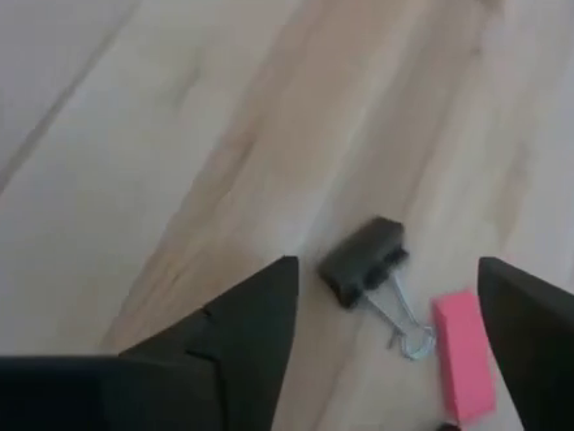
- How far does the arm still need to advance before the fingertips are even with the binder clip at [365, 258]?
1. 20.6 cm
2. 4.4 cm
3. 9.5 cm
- 2
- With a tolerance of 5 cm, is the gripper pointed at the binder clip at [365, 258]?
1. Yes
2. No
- 1
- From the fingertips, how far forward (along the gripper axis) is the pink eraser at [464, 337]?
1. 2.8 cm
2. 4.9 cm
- 2
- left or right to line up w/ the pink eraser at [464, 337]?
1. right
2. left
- 1
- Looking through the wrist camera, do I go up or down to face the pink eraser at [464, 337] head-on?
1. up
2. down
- 2
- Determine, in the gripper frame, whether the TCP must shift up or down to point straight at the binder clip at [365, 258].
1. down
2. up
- 1
